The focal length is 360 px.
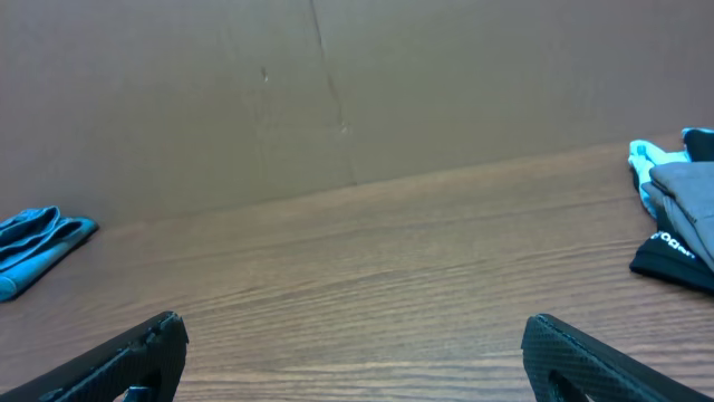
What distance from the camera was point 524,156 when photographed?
590 millimetres

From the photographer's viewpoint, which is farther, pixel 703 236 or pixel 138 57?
pixel 138 57

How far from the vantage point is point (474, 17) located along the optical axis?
1.662ft

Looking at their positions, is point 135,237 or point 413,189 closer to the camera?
point 413,189

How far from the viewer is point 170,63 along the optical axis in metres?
0.569

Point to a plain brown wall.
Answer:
(334, 91)

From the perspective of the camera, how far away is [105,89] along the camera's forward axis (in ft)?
1.971

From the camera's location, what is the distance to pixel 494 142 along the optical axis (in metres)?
0.586

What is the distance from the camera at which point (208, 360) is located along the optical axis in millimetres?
353

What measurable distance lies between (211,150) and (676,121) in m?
0.750

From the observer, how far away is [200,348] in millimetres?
368

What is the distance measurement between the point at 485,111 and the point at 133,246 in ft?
2.106

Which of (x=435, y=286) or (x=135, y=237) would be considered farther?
(x=135, y=237)

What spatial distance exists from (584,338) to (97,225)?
89.0 centimetres

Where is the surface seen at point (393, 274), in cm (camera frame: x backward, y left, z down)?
(-40.3, -4.4, 8.3)

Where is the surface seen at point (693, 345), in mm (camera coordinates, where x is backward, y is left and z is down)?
(-253, -240, 103)

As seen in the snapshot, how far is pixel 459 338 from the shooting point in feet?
1.006

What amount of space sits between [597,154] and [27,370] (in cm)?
79.0
